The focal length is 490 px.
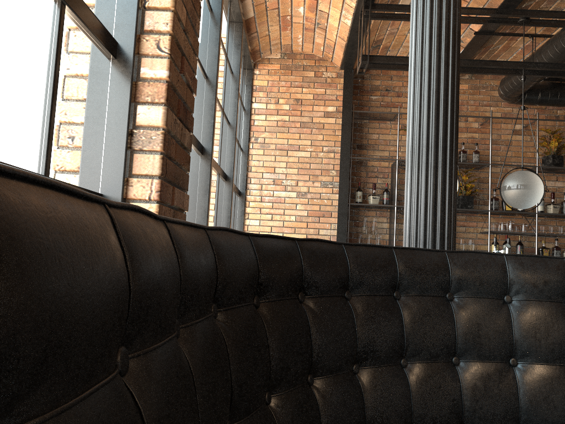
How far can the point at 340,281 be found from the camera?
1.18 metres

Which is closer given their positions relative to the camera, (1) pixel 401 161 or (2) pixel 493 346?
(2) pixel 493 346

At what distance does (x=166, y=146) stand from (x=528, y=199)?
3.44 meters

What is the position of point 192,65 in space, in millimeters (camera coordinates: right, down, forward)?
(-397, -646, 2166)

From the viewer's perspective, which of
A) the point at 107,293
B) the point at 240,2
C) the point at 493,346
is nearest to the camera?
the point at 107,293

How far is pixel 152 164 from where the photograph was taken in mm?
1764

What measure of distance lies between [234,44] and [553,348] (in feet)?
13.7

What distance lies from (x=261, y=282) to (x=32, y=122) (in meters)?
0.79

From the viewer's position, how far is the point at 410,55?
2019 mm

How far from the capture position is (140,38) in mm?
1810

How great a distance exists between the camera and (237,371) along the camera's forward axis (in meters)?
0.76

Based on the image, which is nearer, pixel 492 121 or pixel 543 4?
pixel 543 4

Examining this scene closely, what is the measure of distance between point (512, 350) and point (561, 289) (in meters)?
0.24

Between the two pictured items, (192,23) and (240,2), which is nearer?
(192,23)

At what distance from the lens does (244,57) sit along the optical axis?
565 centimetres

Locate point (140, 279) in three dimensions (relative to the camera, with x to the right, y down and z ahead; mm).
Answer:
(-122, 57, 419)

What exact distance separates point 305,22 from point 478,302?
15.0ft

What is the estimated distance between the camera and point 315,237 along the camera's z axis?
19.3 ft

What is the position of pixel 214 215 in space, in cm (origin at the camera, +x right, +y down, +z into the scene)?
(-59, 3, 421)

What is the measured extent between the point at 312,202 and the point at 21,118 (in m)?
4.80

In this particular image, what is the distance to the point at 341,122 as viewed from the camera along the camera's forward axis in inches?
236

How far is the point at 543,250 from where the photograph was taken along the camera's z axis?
19.5 feet

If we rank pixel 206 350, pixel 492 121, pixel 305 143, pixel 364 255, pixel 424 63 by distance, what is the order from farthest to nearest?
pixel 492 121 → pixel 305 143 → pixel 424 63 → pixel 364 255 → pixel 206 350
